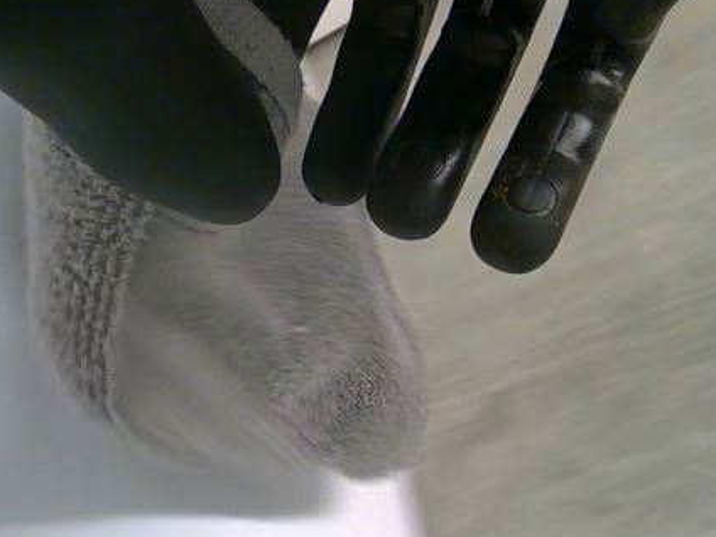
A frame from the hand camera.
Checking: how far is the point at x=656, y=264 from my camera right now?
Approx. 63.3 cm.
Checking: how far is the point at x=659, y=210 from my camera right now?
Approx. 65.3 cm.
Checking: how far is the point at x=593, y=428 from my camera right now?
Approx. 59.6 cm.
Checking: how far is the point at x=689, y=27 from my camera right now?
Approx. 72.0 cm.
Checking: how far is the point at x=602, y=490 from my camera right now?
Approx. 57.2 cm.
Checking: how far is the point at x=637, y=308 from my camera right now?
Approx. 62.3 cm.
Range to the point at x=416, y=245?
Approx. 75.4 cm.
